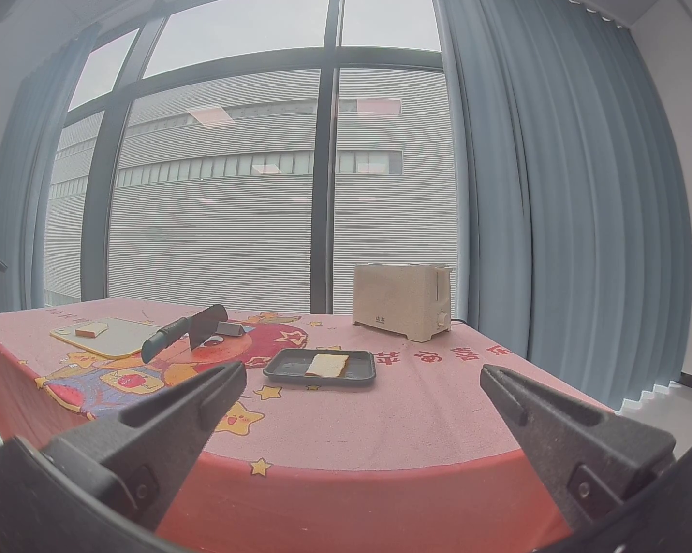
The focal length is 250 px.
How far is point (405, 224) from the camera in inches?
42.47

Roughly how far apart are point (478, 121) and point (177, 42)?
196.9cm

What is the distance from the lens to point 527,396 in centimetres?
7.3

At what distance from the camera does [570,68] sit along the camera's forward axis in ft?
2.523

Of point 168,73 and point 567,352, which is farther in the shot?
point 168,73

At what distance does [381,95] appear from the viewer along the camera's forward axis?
1030mm

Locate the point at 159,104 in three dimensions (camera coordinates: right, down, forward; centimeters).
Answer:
(-116.3, -100.1, 113.1)

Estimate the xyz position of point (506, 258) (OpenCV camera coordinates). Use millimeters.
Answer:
(577, -53, 817)

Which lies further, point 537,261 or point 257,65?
point 257,65

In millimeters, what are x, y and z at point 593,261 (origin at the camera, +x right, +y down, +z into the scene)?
(1130, -36, 858)

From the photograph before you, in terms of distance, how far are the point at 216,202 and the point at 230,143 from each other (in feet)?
1.017

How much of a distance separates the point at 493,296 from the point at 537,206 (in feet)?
1.372

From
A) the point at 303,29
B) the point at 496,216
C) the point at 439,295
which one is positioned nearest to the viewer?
the point at 439,295

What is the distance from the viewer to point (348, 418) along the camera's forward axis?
0.274 metres

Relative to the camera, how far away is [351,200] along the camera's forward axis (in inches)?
42.89

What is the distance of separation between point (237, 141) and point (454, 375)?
1.330m

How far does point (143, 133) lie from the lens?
1156 mm

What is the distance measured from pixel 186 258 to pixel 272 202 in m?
0.545

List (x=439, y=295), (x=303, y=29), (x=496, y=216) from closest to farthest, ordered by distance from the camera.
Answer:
(x=439, y=295) → (x=496, y=216) → (x=303, y=29)

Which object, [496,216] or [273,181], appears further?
[273,181]

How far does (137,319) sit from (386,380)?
0.630 meters

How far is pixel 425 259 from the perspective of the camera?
1083 mm

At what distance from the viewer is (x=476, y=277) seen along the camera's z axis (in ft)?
2.969
